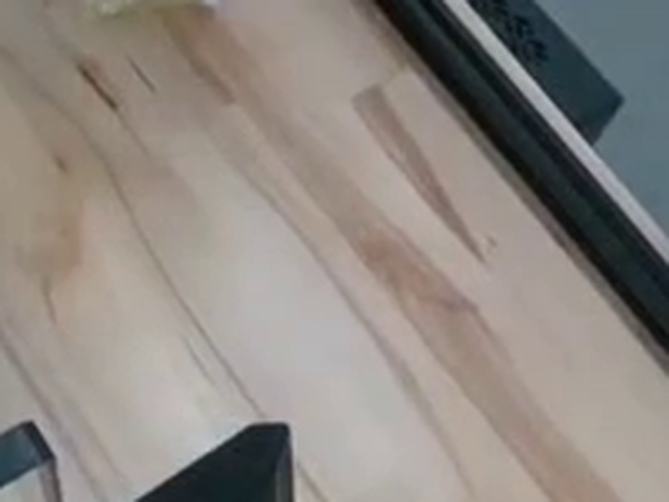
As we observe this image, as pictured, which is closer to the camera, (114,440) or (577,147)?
(114,440)

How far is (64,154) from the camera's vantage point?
48.8 cm

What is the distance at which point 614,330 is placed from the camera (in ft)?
1.637

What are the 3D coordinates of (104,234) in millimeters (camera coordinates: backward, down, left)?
(-474, -7, 97)

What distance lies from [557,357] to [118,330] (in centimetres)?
19.4

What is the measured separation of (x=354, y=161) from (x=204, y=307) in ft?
0.344

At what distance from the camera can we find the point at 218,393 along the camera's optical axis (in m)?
0.450

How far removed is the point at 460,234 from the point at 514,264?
0.029 m

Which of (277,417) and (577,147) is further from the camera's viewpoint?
(577,147)

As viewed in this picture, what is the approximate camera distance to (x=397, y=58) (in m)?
0.549

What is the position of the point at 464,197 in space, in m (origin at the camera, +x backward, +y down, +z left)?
(-0.518, -0.025, -0.063)

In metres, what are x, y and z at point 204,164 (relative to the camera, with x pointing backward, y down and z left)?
(-0.499, -0.039, 0.057)

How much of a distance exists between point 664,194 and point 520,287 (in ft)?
4.081

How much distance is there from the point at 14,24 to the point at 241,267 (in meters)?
0.158

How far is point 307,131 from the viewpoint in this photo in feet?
1.702

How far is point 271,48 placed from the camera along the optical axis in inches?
21.15

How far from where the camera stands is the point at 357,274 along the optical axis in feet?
1.603

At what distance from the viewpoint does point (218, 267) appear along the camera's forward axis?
0.477m

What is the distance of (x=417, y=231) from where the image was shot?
504mm

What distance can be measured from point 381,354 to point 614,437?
0.111 meters
